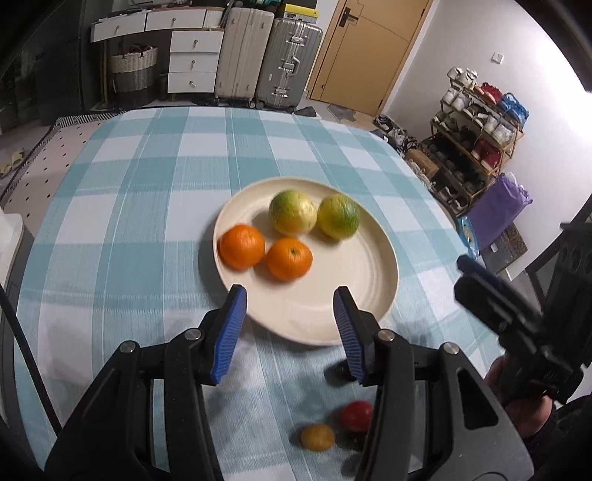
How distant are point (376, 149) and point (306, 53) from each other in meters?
1.237

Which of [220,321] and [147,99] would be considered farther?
[147,99]

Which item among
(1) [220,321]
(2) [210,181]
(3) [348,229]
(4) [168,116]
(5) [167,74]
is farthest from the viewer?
(5) [167,74]

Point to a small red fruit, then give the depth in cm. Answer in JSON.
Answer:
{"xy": [356, 415], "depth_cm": 12.7}

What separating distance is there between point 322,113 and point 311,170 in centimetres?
172.1

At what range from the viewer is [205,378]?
6.1 cm

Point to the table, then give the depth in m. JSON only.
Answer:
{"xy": [148, 185], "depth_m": 0.244}

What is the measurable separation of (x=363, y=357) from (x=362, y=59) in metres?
2.457

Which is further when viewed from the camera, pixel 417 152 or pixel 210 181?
pixel 417 152

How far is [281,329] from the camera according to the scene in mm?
173

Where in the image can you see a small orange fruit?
(317, 437)

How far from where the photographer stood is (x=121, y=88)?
1.001 metres

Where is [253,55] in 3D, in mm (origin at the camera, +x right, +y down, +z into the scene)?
(-241, -1158, 1155)

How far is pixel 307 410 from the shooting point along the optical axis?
0.473ft

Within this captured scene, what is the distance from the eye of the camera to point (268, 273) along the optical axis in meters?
0.214

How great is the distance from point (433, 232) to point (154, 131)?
52.2 centimetres

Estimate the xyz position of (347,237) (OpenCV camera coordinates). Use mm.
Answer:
(63, 6, 245)

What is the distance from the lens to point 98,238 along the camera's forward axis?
0.180m

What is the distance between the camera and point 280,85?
1.366 metres

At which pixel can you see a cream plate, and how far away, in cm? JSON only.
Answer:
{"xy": [313, 297], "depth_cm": 21.1}

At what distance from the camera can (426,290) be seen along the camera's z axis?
0.261m

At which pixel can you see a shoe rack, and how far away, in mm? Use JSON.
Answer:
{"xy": [474, 141], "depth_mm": 1128}
